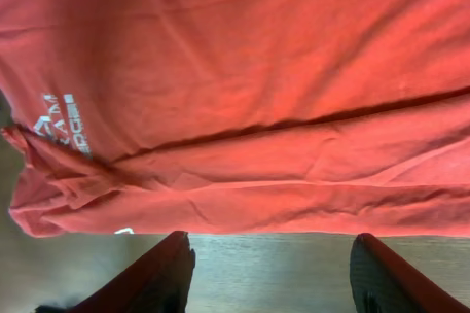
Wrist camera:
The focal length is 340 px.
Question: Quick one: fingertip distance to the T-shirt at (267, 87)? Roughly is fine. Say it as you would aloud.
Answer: two hundred two millimetres

